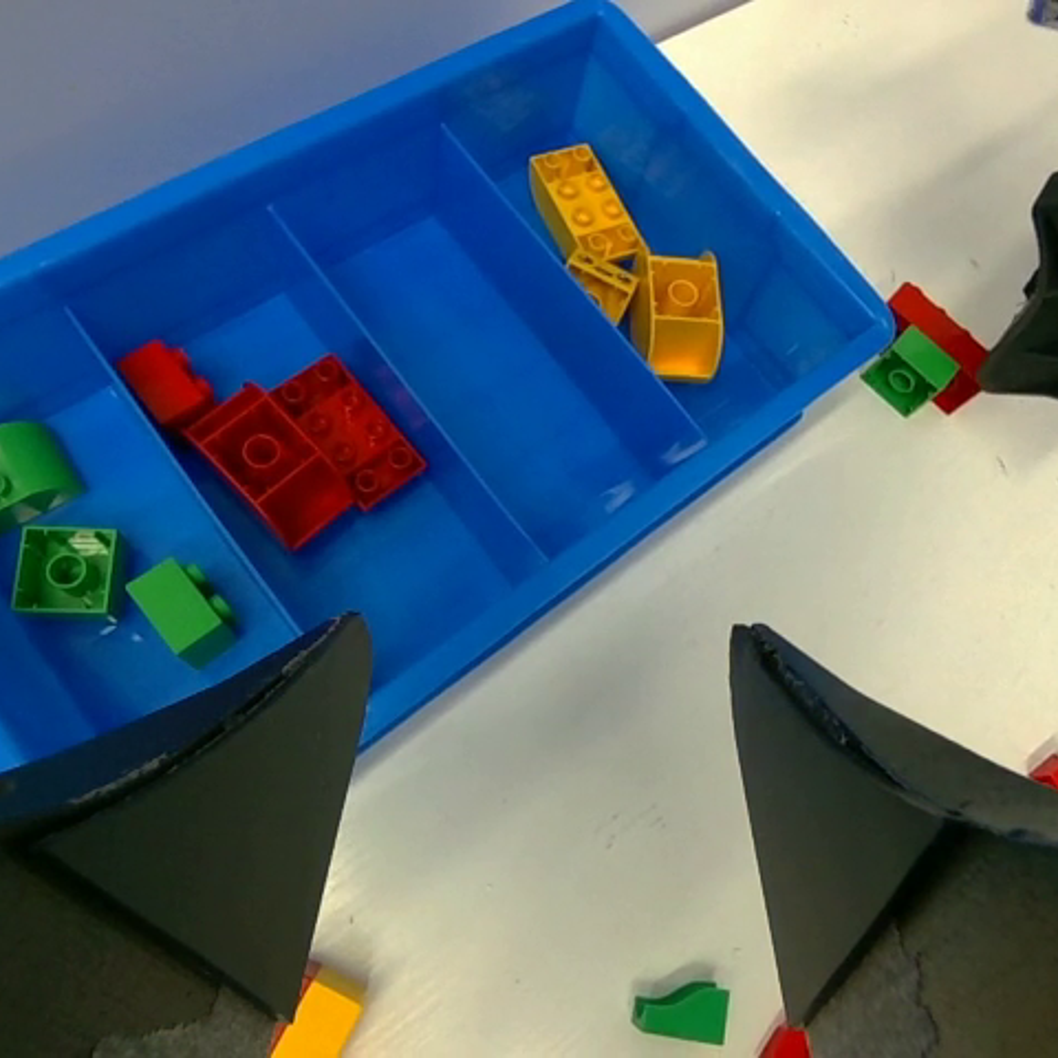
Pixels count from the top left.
Operator: After the wrist spins the camera 360 degrees about its viewing axis, where does the glossy green brick at 915,369 appear, left or right?
Robot: Right.
Operator: A list of the two items meant to run from right to left was accidentally written left to right. Which item heads that mistaken list, the glossy green brick at 915,369 or the red lego at 175,395?
Robot: The red lego.
